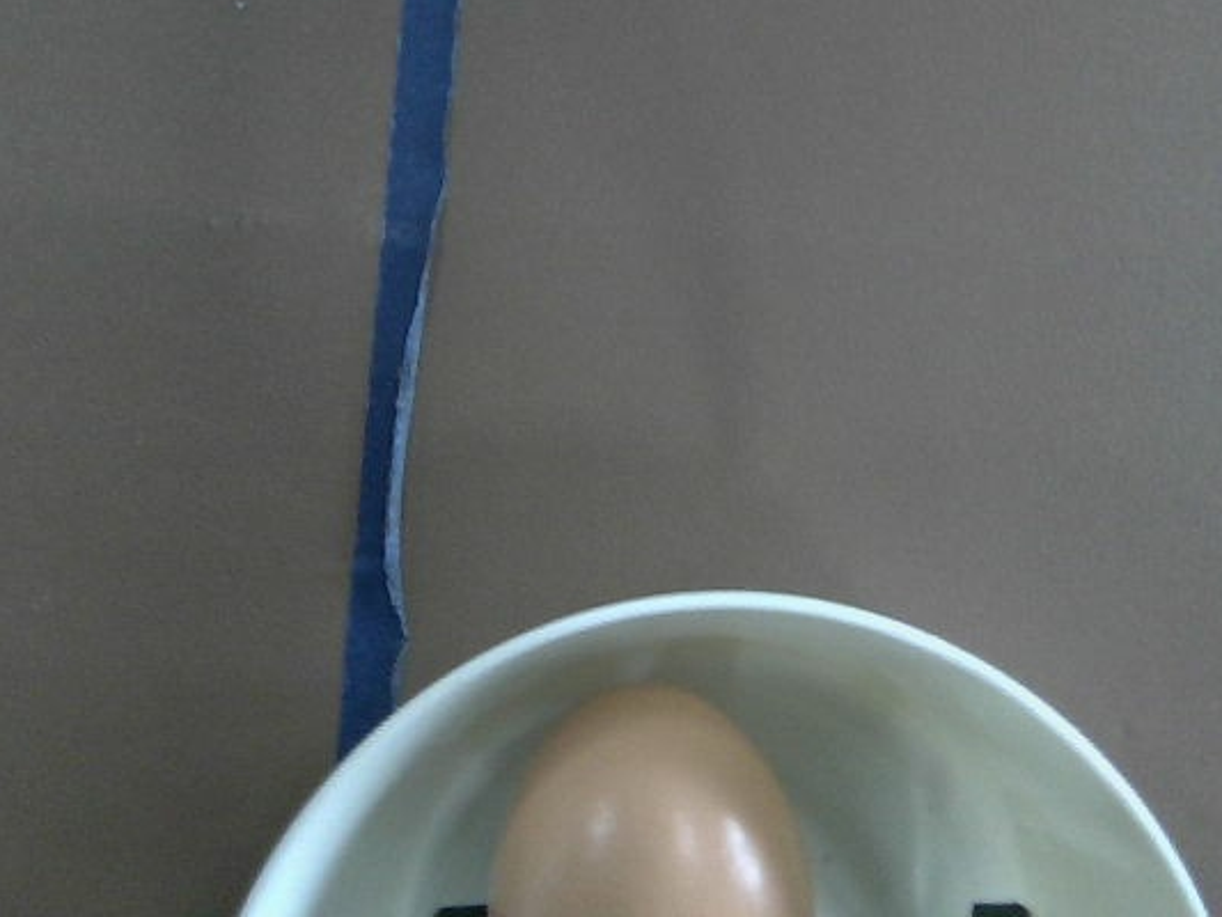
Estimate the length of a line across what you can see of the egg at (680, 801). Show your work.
Physical span ≈ 3.7 cm
Endpoints: (519, 801), (787, 801)
Span in pixels = 787 - 519 = 268 px
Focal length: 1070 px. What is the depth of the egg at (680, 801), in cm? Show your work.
Depth = focal length × physical span / span in pixels = 1070 × 3.7 / 268 = 14.8 cm
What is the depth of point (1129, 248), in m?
0.180
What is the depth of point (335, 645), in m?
0.175
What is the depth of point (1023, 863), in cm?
15.3
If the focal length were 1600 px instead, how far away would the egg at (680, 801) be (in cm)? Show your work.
Depth = focal length × physical span / span in pixels = 1600 × 3.7 / 268 = 22.1 cm
